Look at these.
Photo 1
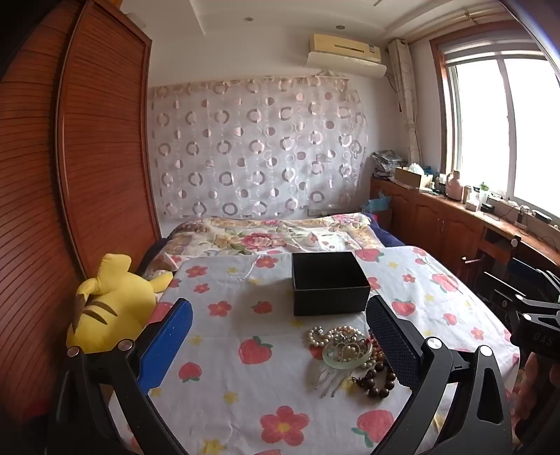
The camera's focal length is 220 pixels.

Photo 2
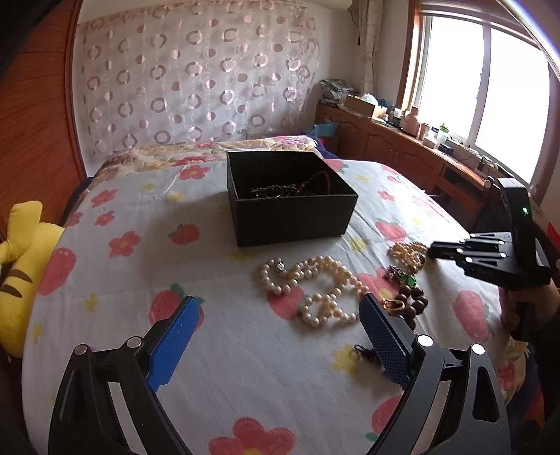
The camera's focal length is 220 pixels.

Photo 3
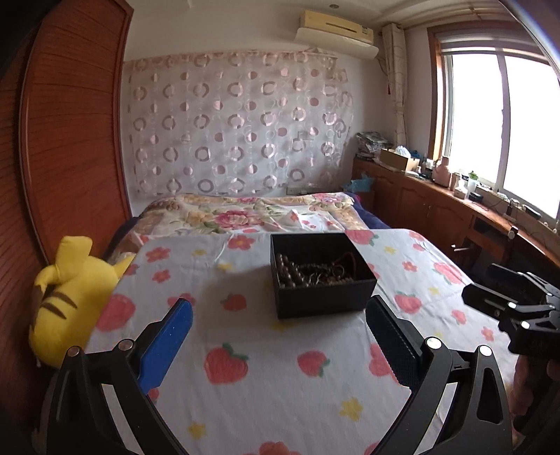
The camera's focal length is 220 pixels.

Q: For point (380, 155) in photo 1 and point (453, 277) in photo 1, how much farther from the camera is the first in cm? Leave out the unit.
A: 168.4
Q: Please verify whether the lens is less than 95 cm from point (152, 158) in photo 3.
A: No.
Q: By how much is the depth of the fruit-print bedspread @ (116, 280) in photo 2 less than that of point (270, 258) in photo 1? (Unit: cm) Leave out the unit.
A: 37.2
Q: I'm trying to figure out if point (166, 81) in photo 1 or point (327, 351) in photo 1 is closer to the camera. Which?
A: point (327, 351) in photo 1
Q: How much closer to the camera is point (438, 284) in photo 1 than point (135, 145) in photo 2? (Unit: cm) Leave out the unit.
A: 116.3
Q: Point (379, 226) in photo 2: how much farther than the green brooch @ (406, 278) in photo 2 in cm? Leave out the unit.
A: 7.4
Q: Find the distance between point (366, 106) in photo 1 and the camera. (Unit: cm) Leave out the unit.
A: 193.7
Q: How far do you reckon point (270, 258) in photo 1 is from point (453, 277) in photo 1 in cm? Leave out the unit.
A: 48.0
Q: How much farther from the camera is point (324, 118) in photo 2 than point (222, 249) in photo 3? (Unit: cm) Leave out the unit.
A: 152.2
